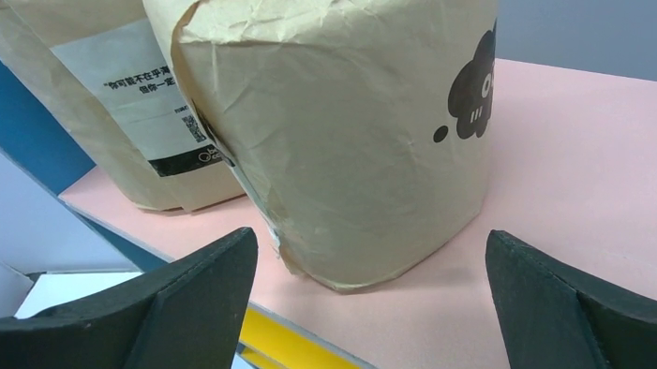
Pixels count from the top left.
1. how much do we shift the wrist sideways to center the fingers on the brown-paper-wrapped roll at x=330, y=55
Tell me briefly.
Just about 0.8 centimeters to the left.
